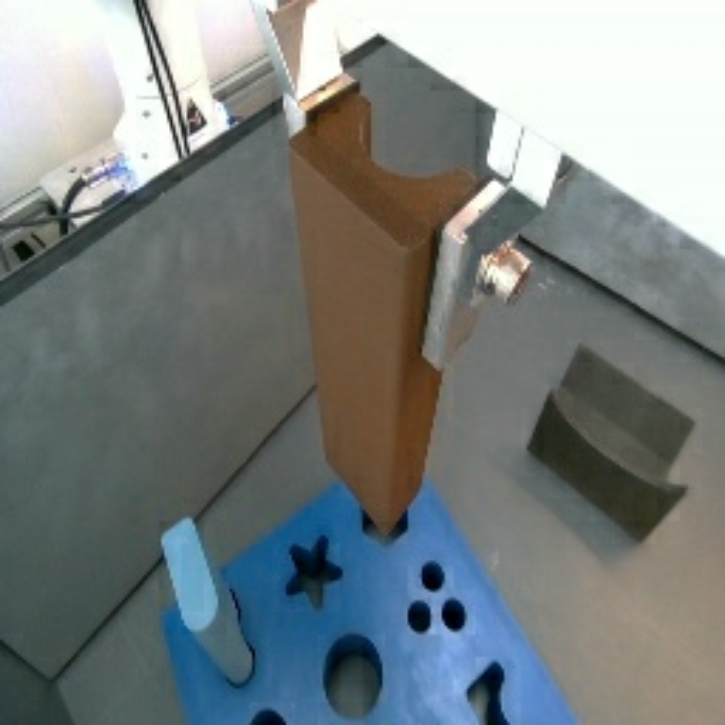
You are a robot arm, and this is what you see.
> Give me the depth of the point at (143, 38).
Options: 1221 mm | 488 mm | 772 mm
488 mm
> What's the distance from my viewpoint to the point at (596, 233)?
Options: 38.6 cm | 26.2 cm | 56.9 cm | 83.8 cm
56.9 cm
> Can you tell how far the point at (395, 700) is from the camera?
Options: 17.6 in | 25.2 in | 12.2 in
12.2 in
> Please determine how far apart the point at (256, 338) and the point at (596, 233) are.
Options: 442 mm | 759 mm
442 mm
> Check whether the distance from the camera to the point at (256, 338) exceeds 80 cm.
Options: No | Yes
No
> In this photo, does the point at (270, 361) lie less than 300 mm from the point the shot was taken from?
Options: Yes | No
No
